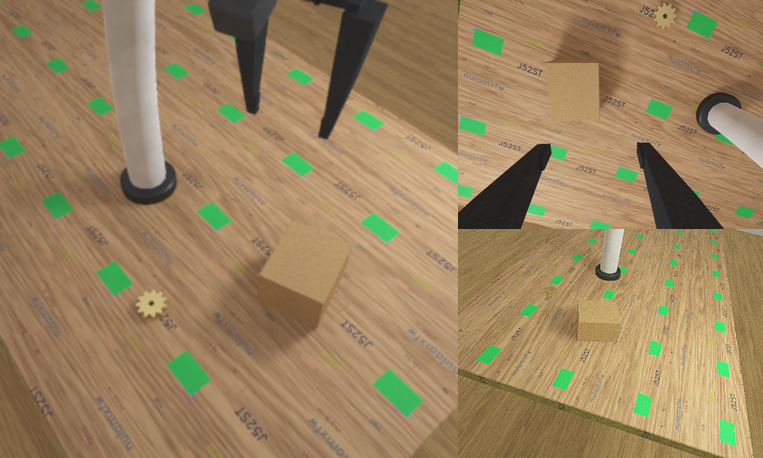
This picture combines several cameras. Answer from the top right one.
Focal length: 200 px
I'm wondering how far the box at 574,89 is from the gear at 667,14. Looks like 212 millimeters.
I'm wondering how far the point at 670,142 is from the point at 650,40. Looks like 224 millimeters.
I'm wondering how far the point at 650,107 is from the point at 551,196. Looks like 326 millimeters.
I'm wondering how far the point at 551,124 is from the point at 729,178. Looks like 452 millimeters.
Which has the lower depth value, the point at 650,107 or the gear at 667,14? The gear at 667,14 is in front.
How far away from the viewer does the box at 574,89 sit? I'd estimate 346 millimeters.
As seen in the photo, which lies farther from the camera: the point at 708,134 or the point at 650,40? The more distant is the point at 708,134.
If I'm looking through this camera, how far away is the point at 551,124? Estimated at 433 millimeters.
